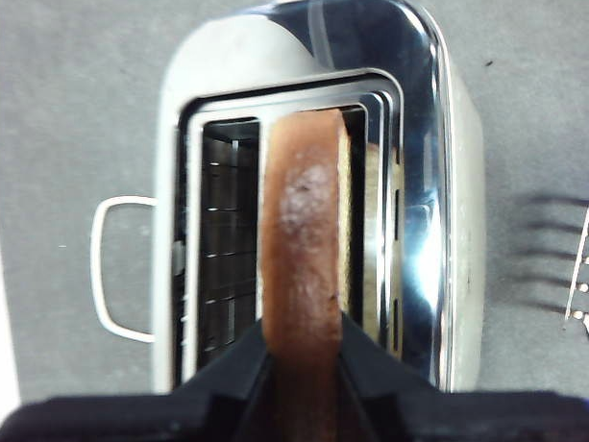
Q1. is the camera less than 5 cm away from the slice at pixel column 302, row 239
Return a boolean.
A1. false

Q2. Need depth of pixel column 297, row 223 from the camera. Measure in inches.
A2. It's 3.5 in away.

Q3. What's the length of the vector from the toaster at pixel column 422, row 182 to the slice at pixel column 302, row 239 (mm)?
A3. About 100 mm, straight-line.

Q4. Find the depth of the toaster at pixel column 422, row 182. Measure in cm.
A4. Roughly 17.3 cm.

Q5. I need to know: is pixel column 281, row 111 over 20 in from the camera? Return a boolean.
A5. false

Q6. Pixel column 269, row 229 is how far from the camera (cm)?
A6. Somewhere near 9.0 cm.

